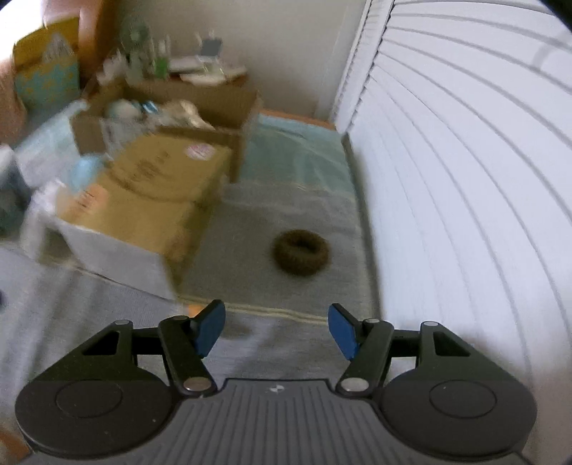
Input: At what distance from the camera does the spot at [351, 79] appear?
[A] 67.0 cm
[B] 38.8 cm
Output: A
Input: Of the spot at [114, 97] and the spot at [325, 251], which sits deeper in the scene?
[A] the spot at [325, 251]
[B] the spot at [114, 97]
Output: B
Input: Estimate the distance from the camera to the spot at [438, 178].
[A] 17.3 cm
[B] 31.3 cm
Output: A
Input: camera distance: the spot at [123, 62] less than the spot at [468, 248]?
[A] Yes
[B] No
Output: B
